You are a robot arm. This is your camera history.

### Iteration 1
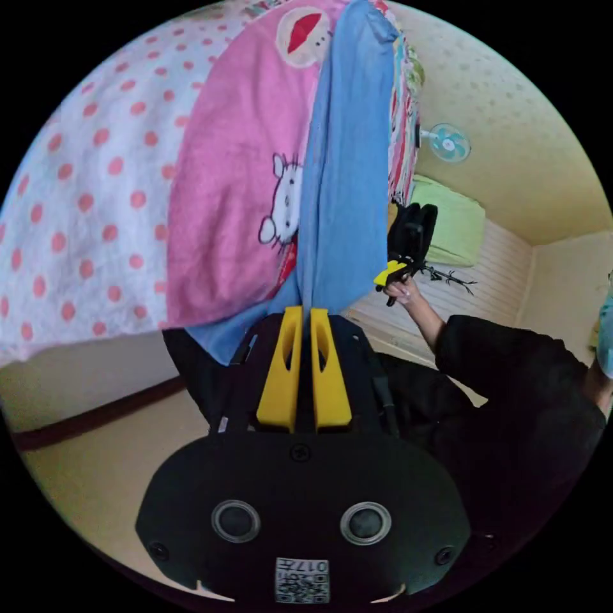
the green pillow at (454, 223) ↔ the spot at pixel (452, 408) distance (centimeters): 248.4
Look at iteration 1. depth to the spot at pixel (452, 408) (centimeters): 26.7

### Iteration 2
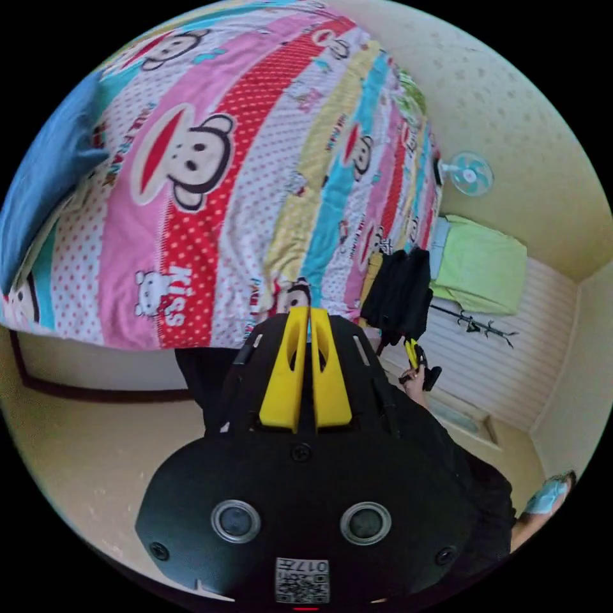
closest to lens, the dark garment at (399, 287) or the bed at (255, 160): bed
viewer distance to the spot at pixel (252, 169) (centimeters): 26.0
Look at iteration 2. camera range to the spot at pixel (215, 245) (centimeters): 27.1
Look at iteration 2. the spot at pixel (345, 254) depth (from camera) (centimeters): 54.4
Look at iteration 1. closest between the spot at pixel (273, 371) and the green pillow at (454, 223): spot at pixel (273, 371)
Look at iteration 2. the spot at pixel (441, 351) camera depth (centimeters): 214.4
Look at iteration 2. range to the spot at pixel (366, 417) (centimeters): 6.1
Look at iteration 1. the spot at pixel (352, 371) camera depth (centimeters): 7.9
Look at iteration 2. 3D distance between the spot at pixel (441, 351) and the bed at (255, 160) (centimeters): 289.1
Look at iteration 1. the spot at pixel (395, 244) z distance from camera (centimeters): 66.8
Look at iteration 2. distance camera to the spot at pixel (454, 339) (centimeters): 200.8
